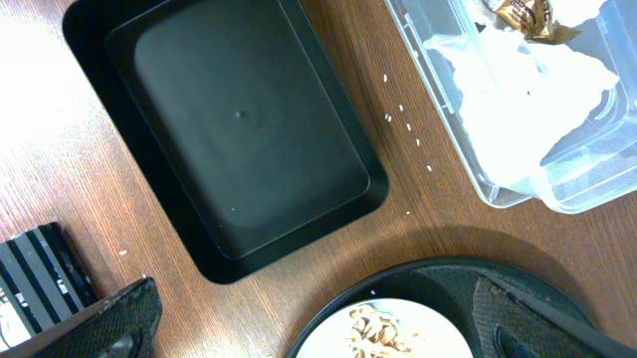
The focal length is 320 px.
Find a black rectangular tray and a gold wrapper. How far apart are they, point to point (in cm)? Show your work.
Black rectangular tray: pixel (209, 71), depth ≈ 30.8 cm
Gold wrapper: pixel (523, 16), depth ≈ 28.9 cm
Gap across the image ≈ 29.2 cm
Depth gap = 30.8 − 28.9 = 1.9 cm
Total distance = √(gap across the image² + depth gap²) = √(29.2² + 1.9²) = 29.3 cm
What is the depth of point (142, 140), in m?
0.302
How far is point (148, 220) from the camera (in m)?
0.320
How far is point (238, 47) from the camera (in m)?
0.307
